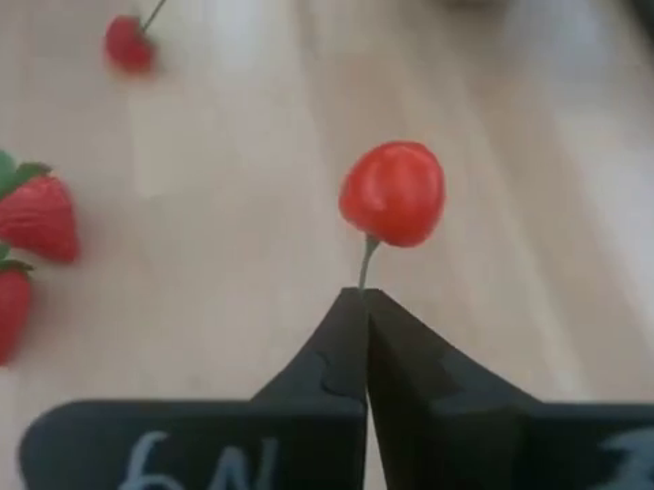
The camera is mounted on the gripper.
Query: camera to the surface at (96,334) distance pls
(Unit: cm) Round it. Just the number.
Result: 18
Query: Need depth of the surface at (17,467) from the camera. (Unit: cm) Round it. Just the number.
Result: 15
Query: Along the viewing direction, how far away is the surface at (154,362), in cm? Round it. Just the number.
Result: 18
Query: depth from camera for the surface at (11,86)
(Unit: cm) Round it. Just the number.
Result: 21
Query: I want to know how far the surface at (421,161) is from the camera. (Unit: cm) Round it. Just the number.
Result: 11
